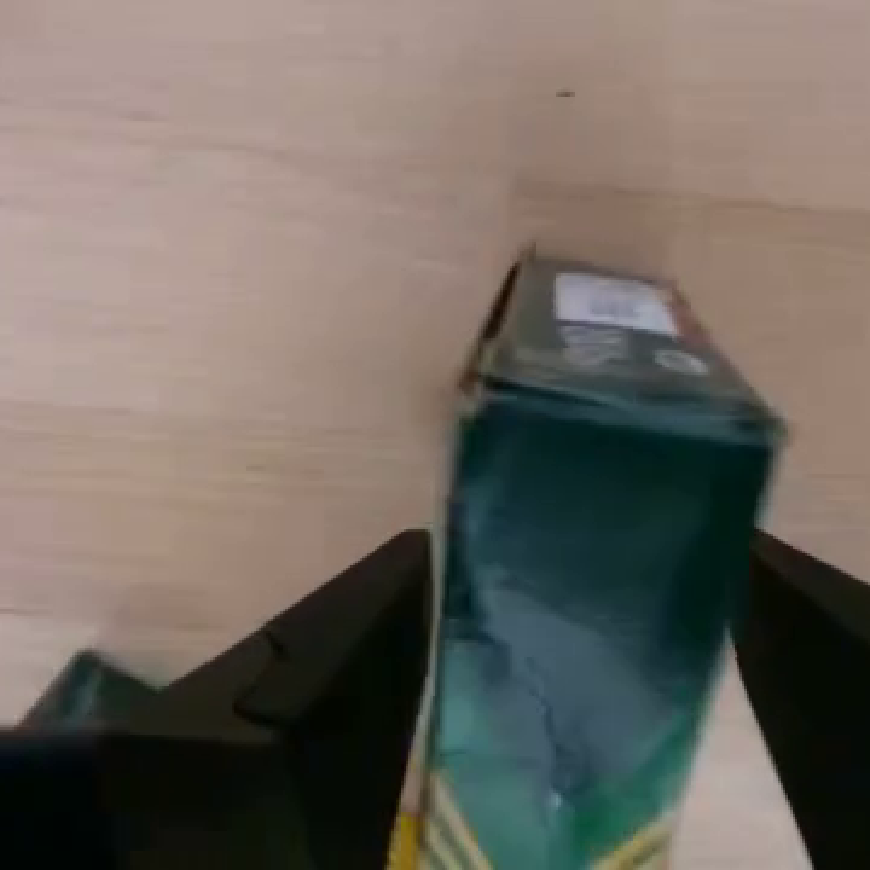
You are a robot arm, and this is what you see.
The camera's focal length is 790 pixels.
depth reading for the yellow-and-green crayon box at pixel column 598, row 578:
7 cm
